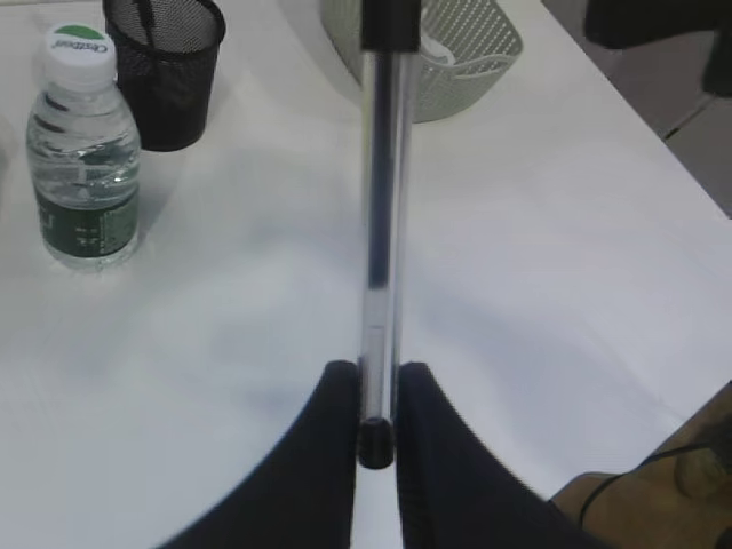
In this image, which is closer: the spot at pixel (303, 451) or the spot at pixel (508, 416)?
Answer: The spot at pixel (303, 451) is nearer the lens.
In this image, which is closer: the spot at pixel (227, 331) or the spot at pixel (714, 479)?
Answer: The spot at pixel (227, 331) is nearer the lens.
In this image, which is closer: the spot at pixel (325, 64) or the spot at pixel (2, 22)?
Answer: The spot at pixel (2, 22) is nearer the lens.
Compute the depth of the spot at pixel (639, 94) in camera coordinates.
Answer: I'd say 1785 mm.
For the log: distance between the spot at pixel (714, 479) and the spot at pixel (2, 22)?
Answer: 1880 mm or so.
How distant is the spot at pixel (227, 331) from the spot at pixel (303, 451)?
Answer: Just about 339 mm.
